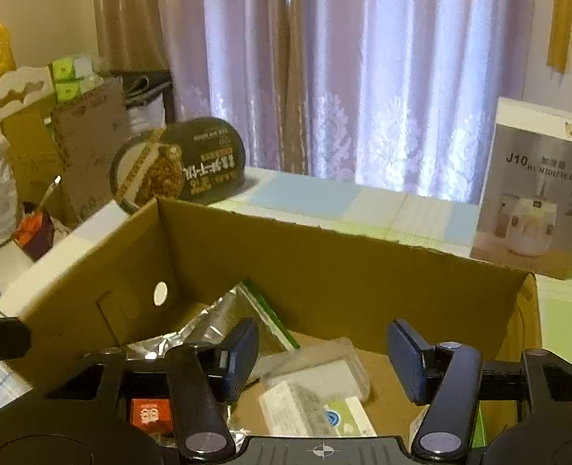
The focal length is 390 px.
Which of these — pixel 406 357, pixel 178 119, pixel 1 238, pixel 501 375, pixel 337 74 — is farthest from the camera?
pixel 178 119

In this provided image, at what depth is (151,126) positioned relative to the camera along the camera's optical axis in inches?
57.95

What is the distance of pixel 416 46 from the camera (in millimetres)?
1183

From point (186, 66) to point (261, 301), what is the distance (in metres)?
1.45

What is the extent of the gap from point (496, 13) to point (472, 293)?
115.4cm

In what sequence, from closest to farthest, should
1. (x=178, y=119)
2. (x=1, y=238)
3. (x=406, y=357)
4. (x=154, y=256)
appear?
(x=406, y=357)
(x=154, y=256)
(x=1, y=238)
(x=178, y=119)

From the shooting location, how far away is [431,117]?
1.30 metres

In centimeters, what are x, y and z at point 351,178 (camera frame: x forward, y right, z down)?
(160.7, 26.6, -21.9)

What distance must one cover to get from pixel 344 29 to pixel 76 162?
0.99 metres

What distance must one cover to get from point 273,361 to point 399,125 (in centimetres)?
122.4

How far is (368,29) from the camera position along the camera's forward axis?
1.25 meters

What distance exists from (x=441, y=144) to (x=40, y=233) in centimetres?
133.1

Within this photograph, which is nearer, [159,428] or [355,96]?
[159,428]

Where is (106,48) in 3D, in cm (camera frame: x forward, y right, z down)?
(163.4, -88.1, -86.8)

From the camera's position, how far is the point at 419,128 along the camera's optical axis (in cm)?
133.3

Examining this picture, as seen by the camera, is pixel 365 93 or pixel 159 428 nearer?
pixel 159 428

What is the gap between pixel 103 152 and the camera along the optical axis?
1239mm

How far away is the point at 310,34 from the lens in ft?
4.15

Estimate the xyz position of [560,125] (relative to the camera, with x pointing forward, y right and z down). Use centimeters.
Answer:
(35.2, 29.9, -12.0)

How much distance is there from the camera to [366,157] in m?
1.52

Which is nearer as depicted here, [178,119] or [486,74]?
[486,74]

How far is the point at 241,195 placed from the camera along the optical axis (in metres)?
0.62

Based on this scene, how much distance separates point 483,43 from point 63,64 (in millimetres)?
1445
